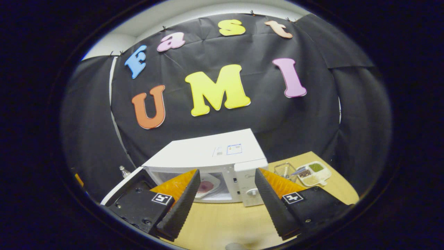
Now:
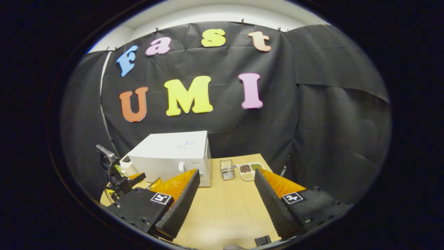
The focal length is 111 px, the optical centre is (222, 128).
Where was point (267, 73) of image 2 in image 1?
[299, 58]
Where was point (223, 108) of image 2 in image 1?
[262, 99]
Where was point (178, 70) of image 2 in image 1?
[200, 62]
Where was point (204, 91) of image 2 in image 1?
[236, 81]
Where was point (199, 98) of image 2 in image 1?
[232, 90]
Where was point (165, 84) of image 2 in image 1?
[186, 79]
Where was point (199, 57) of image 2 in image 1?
[221, 46]
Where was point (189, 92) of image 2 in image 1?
[218, 84]
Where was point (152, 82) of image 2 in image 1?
[170, 79]
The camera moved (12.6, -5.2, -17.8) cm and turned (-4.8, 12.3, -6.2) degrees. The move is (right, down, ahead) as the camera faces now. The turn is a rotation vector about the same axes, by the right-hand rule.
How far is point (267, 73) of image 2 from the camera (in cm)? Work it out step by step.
Same point in image 1: (299, 58)
Lens distortion: too large to triangulate
Depth ≈ 68.8 cm
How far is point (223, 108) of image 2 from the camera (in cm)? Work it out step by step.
Same point in image 1: (262, 99)
Lens distortion: too large to triangulate
Depth ≈ 79.1 cm
